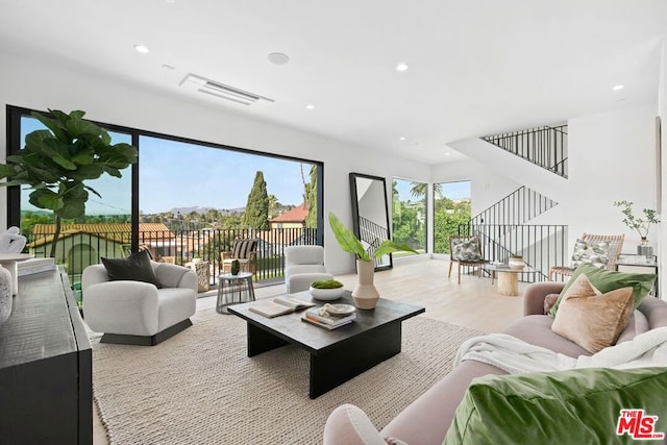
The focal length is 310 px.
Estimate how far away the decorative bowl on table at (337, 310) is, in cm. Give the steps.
Edge pixels: (322, 310), (355, 310)
Real size ≈ 24.0 cm
Apparent size = 355 - 322 = 33 px
Depth = focal length * real size / apparent size = 310 * 24.0 / 33 = 225.5 cm
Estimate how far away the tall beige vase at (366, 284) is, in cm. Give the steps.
Edge pixels: (368, 260), (364, 310)
Real size ≈ 39.4 cm
Apparent size = sqrt((368 - 364)^2 + (310 - 260)^2) = 50 px
Depth = focal length * real size / apparent size = 310 * 39.4 / 50 = 244.3 cm
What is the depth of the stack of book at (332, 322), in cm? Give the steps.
Edge pixels: (304, 312), (354, 320)
Real size ≈ 34.9 cm
Apparent size = sqrt((354 - 304)^2 + (320 - 312)^2) = 51 px
Depth = focal length * real size / apparent size = 310 * 34.9 / 51 = 212.1 cm
